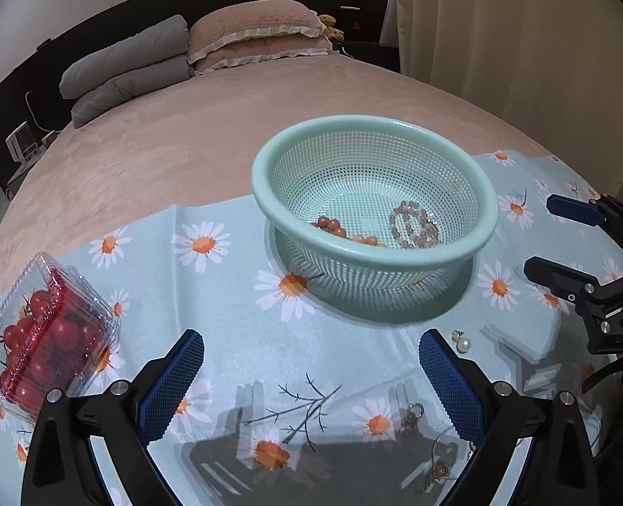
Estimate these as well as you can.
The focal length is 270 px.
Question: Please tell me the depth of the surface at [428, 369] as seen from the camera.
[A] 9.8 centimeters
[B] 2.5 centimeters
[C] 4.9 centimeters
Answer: [A]

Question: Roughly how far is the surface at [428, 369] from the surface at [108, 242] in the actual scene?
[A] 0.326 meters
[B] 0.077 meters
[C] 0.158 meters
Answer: [A]

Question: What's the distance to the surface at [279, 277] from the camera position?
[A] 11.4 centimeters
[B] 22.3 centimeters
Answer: [B]

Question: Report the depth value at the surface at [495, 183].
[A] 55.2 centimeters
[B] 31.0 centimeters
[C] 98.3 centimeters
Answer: [B]

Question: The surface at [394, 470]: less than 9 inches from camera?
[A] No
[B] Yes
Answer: [B]

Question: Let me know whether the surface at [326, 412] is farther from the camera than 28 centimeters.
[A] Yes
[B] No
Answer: [B]

